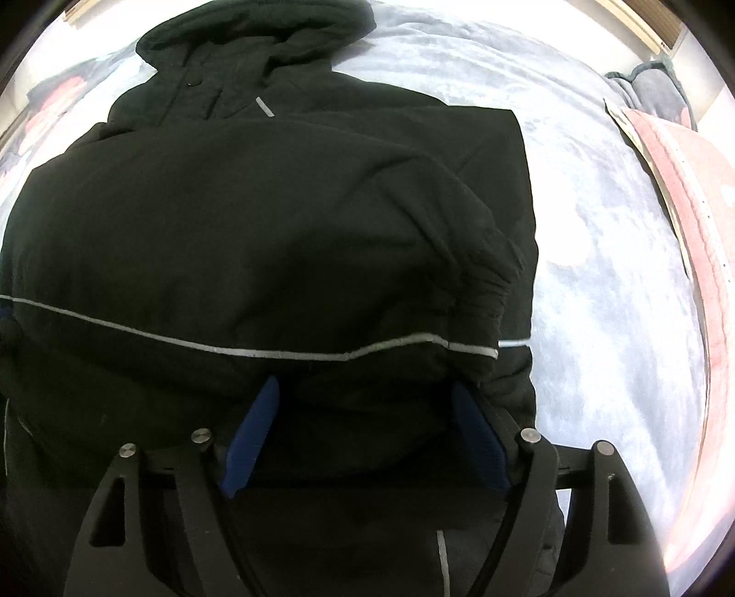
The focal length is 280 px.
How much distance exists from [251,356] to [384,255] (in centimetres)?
6.7

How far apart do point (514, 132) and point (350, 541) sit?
0.250m

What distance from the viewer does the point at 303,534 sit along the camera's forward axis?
89 millimetres

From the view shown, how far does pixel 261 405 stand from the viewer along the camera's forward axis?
0.090 m

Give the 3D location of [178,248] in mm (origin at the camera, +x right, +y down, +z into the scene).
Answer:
(-82, -25, 103)

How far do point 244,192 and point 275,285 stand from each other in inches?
1.72

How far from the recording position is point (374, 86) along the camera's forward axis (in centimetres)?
16.7

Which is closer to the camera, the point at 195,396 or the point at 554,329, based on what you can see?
the point at 195,396

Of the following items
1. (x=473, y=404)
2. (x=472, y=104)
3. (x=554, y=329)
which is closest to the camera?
(x=473, y=404)

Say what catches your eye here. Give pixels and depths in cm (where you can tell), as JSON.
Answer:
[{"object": "grey fleece blanket", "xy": [597, 275], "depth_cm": 16.8}, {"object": "gathered cuff", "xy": [487, 284], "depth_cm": 10.7}, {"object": "pink cushion", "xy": [689, 192]}]

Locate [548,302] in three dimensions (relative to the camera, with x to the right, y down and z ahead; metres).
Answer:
(0.119, -0.002, 0.157)

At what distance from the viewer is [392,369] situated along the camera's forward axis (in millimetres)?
107

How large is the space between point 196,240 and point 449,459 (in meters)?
0.142

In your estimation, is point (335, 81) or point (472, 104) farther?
point (472, 104)

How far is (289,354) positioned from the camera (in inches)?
4.28

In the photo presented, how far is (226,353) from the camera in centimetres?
10.6

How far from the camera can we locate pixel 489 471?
6.5cm

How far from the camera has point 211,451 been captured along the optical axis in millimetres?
63
